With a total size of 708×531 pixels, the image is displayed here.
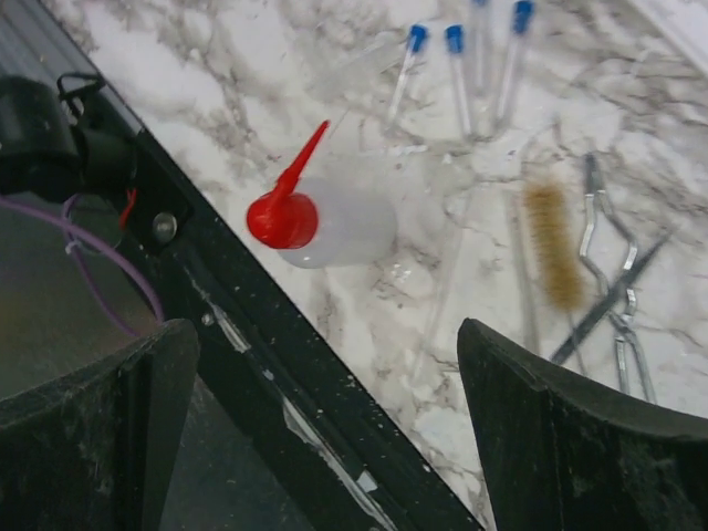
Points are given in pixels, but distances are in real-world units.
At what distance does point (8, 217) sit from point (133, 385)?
0.60 m

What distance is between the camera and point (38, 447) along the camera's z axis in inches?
2.79

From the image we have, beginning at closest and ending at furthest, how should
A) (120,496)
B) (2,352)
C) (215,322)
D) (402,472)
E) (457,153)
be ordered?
(120,496), (457,153), (402,472), (215,322), (2,352)

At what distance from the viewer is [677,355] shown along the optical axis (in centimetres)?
31.2

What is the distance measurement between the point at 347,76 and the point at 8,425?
373 mm

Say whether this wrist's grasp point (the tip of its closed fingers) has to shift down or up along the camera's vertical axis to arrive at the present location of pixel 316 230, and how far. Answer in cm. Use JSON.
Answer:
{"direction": "up", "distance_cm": 4.0}

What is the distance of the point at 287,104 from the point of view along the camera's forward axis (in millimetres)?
416

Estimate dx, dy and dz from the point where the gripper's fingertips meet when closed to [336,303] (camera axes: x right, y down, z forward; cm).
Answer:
(-0.6, 1.2, 25.5)

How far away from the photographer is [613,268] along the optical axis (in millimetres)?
324

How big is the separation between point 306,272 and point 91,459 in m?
0.33

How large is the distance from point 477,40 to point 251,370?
329 millimetres

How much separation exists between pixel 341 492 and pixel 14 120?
395mm

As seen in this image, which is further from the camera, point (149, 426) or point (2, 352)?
point (2, 352)

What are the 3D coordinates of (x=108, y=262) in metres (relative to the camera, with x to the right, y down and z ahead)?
(-0.260, -0.003, 0.501)

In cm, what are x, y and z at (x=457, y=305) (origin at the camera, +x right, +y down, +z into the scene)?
(7.8, 3.1, 36.5)

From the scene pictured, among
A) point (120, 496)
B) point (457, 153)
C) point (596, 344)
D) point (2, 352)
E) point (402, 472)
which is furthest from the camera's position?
point (2, 352)

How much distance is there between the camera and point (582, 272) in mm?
331

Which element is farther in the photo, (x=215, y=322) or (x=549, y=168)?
(x=215, y=322)

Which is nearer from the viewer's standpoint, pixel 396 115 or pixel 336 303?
pixel 396 115

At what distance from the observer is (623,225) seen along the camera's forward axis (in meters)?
0.32

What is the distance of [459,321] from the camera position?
366 millimetres

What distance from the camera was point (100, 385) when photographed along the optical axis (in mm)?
91

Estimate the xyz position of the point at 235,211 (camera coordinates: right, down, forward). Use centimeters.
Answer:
(-11.0, -4.9, 44.1)

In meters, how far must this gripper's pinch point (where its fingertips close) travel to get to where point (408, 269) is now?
0.24

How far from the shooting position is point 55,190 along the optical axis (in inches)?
15.91

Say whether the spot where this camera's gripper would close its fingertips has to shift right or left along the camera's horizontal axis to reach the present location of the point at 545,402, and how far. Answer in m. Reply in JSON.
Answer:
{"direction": "right", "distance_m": 0.043}

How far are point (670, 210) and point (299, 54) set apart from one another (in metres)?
0.31
